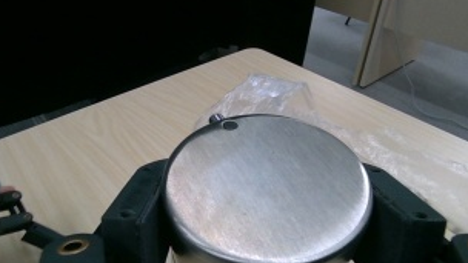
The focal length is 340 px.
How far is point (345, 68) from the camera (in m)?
2.000
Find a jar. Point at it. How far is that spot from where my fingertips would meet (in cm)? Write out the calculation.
Where the fingertips would meet: pixel (253, 180), depth: about 11.2 cm
Jar: pixel (270, 200), depth: about 6.7 cm
Ahead = object depth - fingertip depth = 6.7 - 11.2 = -4.5 cm
Right of the fingertips: about 0.0 cm
Down from the fingertips: about 0.1 cm
Distance = sqrt(ahead^2 + right^2 + down^2) = sqrt((-4.5)^2 + 0.0^2 + 0.1^2) = 4.5 cm
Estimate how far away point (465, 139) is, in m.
1.516
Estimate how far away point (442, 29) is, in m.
1.452
